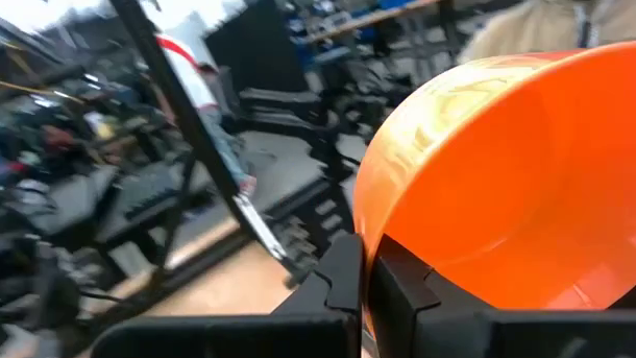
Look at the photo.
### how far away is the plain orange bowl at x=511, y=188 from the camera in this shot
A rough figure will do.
approx. 15 cm

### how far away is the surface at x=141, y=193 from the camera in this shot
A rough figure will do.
approx. 109 cm

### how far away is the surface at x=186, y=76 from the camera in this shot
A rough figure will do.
approx. 63 cm

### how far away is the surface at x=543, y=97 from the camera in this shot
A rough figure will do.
approx. 13 cm

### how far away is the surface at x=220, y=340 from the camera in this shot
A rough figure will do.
approx. 4 cm

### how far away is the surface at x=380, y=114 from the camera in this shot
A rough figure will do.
approx. 63 cm

